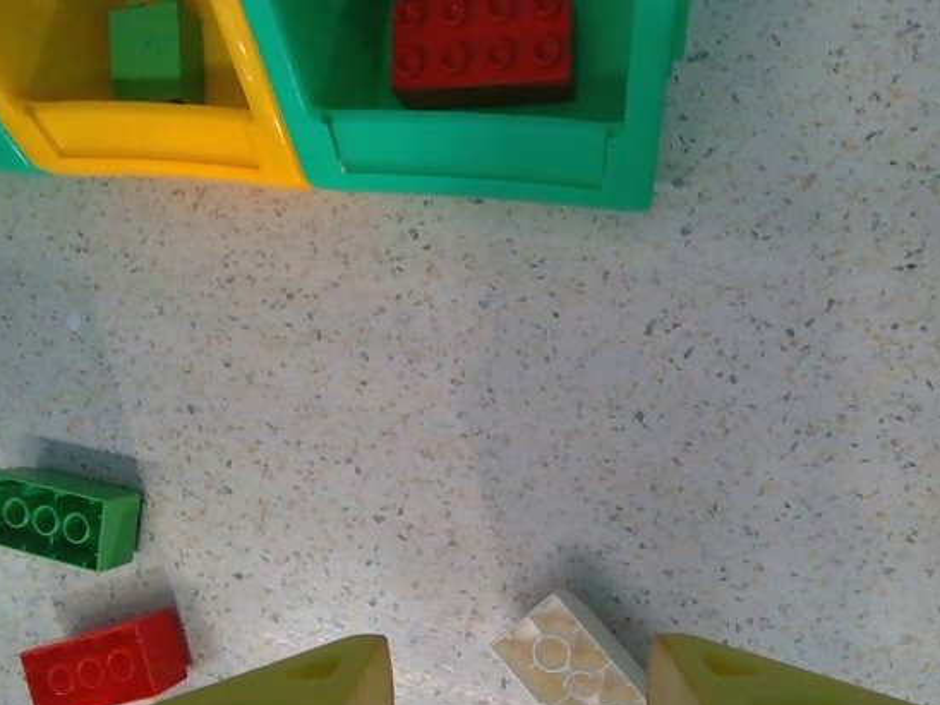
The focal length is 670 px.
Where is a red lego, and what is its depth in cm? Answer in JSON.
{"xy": [462, 52], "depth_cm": 22.8}
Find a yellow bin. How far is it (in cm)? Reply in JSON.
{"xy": [35, 55], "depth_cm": 24.6}
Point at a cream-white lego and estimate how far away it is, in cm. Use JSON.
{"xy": [561, 652], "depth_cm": 23.1}
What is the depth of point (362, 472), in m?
0.27
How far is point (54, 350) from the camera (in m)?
0.30
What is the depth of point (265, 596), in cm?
28.3
